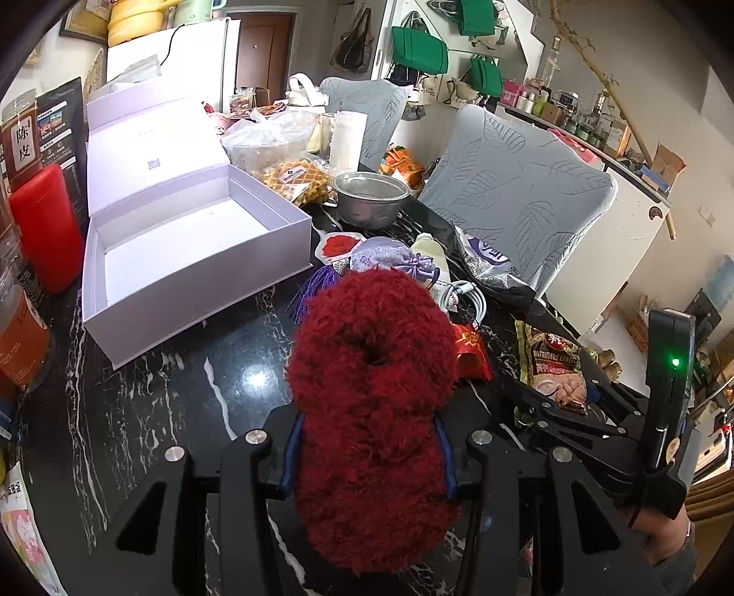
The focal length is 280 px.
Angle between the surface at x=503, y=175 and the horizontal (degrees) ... 63
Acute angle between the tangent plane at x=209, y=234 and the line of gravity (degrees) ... 89
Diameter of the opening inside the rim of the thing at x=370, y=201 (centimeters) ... 8.9
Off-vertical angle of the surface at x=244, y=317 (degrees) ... 90
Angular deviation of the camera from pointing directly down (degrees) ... 47
